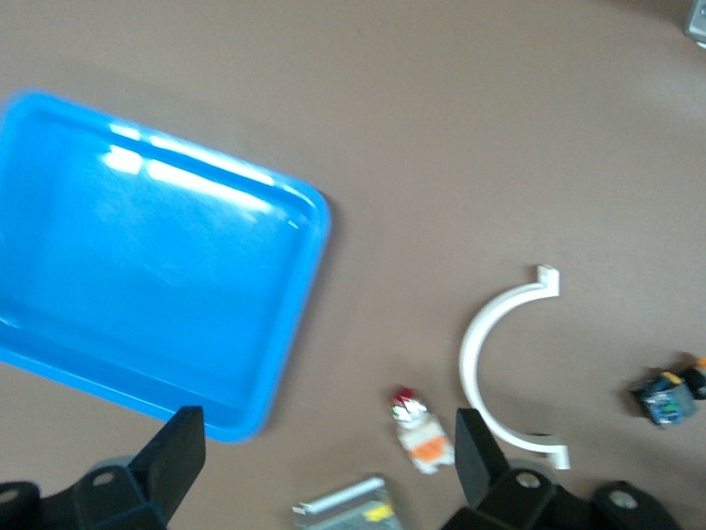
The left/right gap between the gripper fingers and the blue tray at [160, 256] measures 19.0 cm to the left.
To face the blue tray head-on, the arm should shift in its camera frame up.
